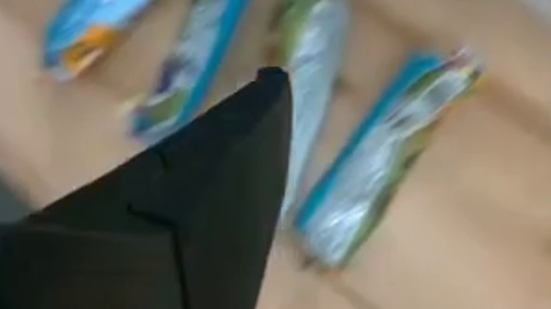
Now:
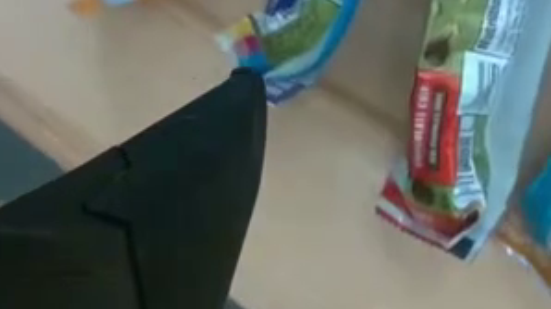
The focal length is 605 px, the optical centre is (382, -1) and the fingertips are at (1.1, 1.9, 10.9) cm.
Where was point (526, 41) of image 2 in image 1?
[305, 120]
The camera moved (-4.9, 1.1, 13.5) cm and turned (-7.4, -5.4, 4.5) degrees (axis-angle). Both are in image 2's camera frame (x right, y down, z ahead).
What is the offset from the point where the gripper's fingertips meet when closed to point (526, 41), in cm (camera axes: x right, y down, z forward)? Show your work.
Same point in image 1: (305, 120)
Lens distortion: small
Without the rotation = (305, 120) rotated by (7.4, 5.4, -4.5) degrees = (370, 43)
Shift in x = 370 - 526 = -156 px
Pixels from centre = 370 - 382 = -12 px
Depth = (focal length * move right - pixels from centre * move ahead) / shift = (605 * (-4.9) - (-12) * 13.5) / (-156) = (-2964.5 - (-162)) / (-156) = -2802.5 / (-156) = 18.0 cm
Right of the camera = (x - centre x) * depth / focal length = (526 - 382) * 18.0 / 605 = 4.3 cm
Down from the camera = (y - centre y) * depth / focal length = (41 - (-1)) * 18.0 / 605 = 1.2 cm
From the fingertips = (right, down, depth) - fingertips = (4.3, 1.2, 18.0) - (1.1, 1.9, 10.9) = (3.2, -0.7, 7.1) cm
Is that point where the fingertips would close? no
